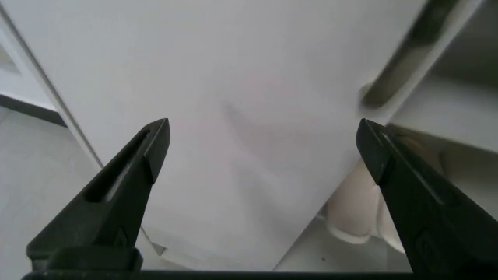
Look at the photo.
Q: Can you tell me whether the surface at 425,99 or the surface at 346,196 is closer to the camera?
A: surface at 425,99
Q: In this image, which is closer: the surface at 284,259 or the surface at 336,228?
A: surface at 336,228
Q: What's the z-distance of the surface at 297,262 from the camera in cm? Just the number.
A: 49.0
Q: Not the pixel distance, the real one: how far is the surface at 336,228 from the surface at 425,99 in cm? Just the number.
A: 19.8
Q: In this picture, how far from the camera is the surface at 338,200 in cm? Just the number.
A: 37.6
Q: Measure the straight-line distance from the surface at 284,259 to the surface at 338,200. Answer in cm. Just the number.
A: 20.0
